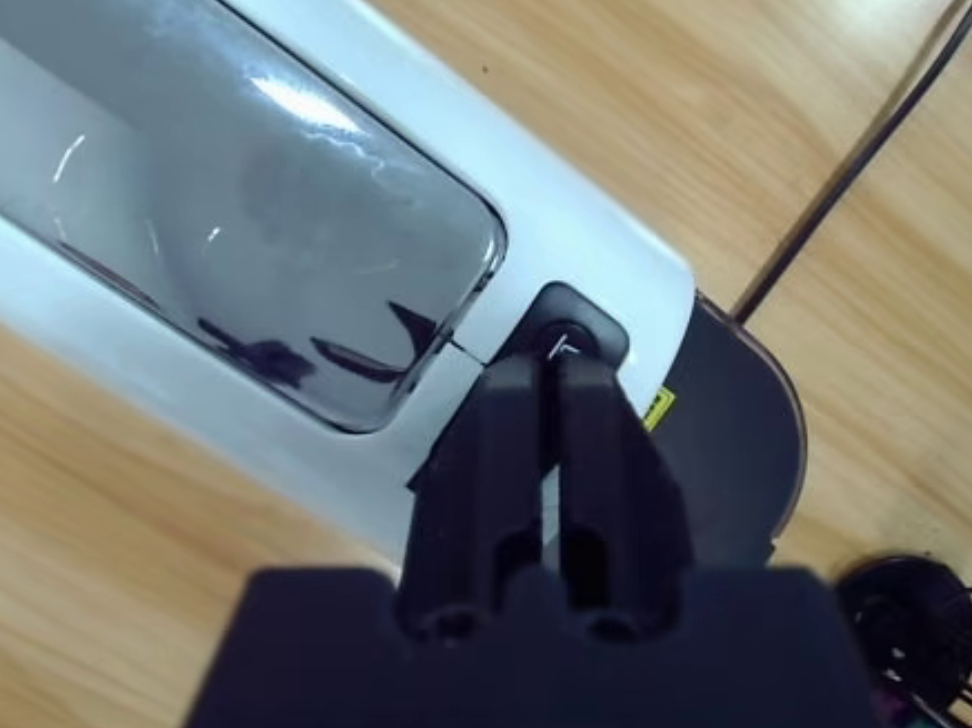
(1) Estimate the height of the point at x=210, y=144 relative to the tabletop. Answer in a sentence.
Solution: Its height is 8.6 inches.
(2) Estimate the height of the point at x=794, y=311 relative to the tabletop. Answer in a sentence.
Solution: It's 0.0 inches up.
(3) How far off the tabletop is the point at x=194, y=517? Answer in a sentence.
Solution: Its height is 0.0 inches.
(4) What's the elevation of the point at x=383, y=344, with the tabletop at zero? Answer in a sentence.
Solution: Its height is 8.6 inches.
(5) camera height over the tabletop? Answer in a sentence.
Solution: The camera is at 13.4 inches.
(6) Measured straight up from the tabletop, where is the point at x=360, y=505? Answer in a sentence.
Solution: Its height is 8.3 inches.
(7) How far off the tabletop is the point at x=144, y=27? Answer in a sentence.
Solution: It's 8.6 inches up.
